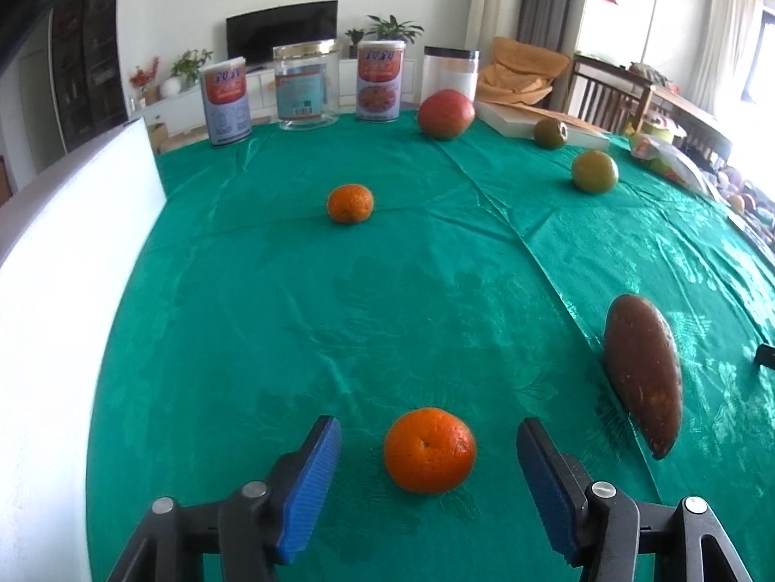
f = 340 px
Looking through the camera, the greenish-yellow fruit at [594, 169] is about 11 in away.
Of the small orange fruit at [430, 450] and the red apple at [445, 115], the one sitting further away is the red apple.
